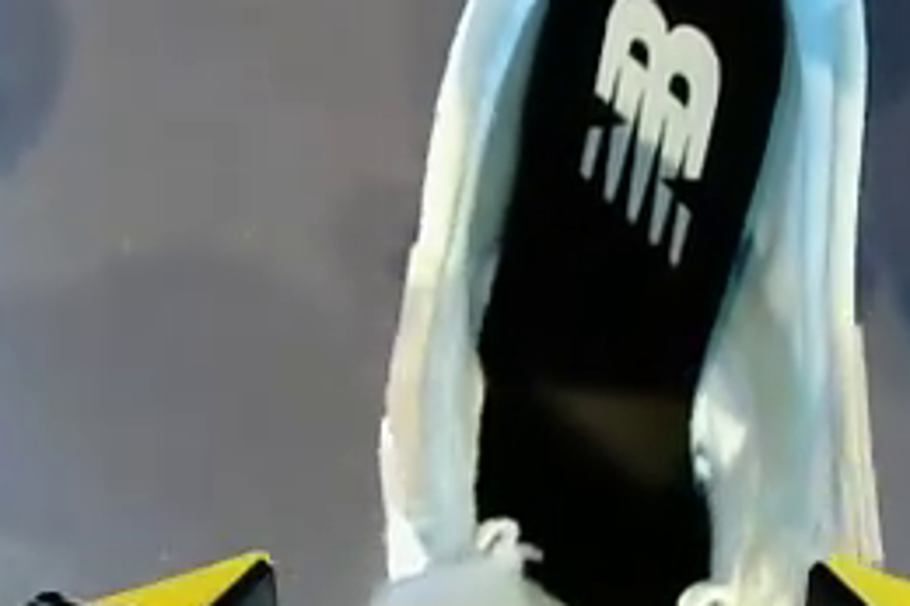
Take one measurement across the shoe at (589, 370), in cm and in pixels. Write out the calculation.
True size ≈ 8.4 cm
Endpoints: (395, 352), (865, 396)
Apparent size = √((865 - 395)² + (396 - 352)²) = 472 px
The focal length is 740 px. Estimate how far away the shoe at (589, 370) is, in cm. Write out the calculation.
Depth = focal length × true size / apparent size = 740 × 8.4 / 472 = 13.2 cm
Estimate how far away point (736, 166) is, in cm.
15.8
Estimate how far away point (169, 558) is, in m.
0.26
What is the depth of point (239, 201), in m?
0.21
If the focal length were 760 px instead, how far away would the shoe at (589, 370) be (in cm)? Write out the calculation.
Depth = focal length × true size / apparent size = 760 × 8.4 / 472 = 13.5 cm
